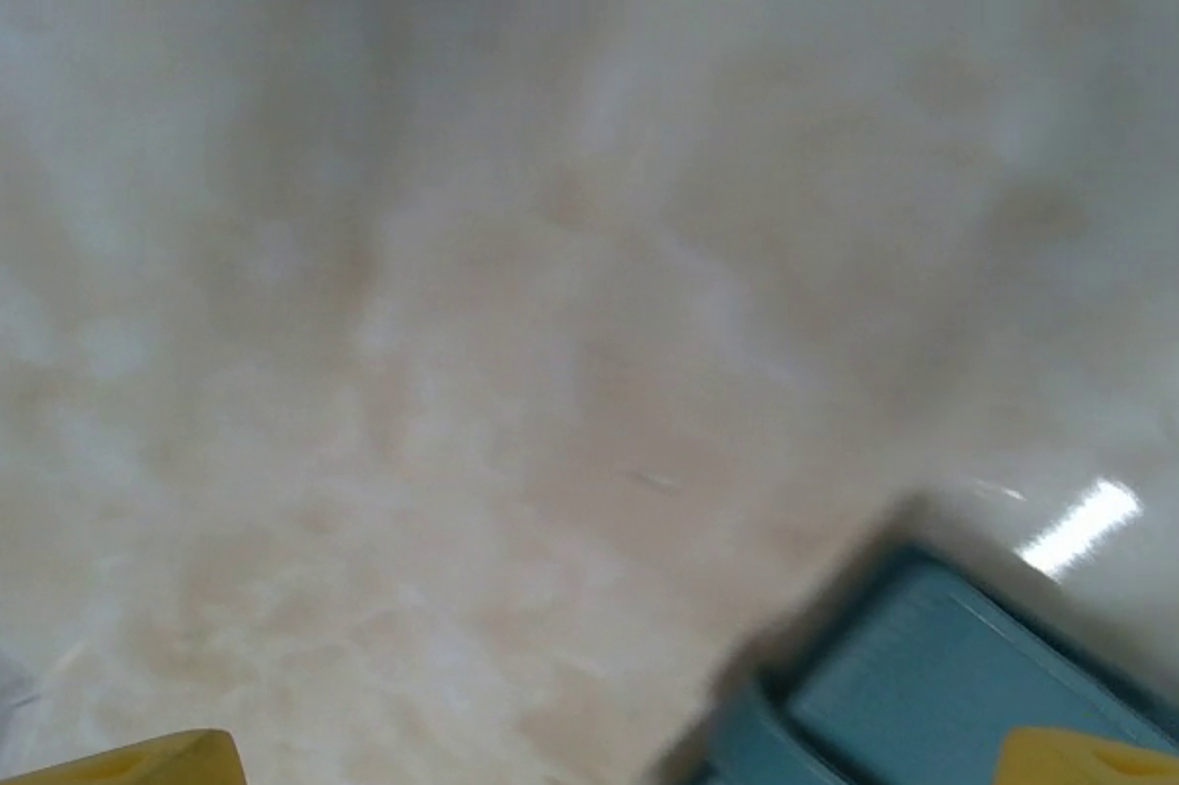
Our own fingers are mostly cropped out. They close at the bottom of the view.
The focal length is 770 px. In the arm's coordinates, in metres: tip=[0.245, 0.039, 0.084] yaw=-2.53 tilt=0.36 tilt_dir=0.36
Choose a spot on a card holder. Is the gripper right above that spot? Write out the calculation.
Card holder: pixel (907, 721)
Spot straight below the gripper: (739, 526)
Offset right in the image ≈ 0.037 m
Offset up in the image ≈ -0.027 m
Image right, in the arm's axes = (cos(yaw), sin(yaw)) = (cos(-2.53), sin(-2.53)) = (-0.819, -0.574)
Image up, in the arm's axes = (-sin(yaw), cos(yaw)) = (0.574, -0.819)
Move = offset right * image right + offset up * image up = 0.037 * (-0.819, -0.574) + (-0.027) * (0.574, -0.819) = (-0.046, 0.001) m
New position = tip + move = (0.245, 0.039) + (-0.046, 0.001) = (0.199, 0.040) m
Distance to move = sqrt((-0.046)^2 + 0.001^2) = 0.046 m
Lined up (within 0.02 m)? 0.046 >= 0.02, so no
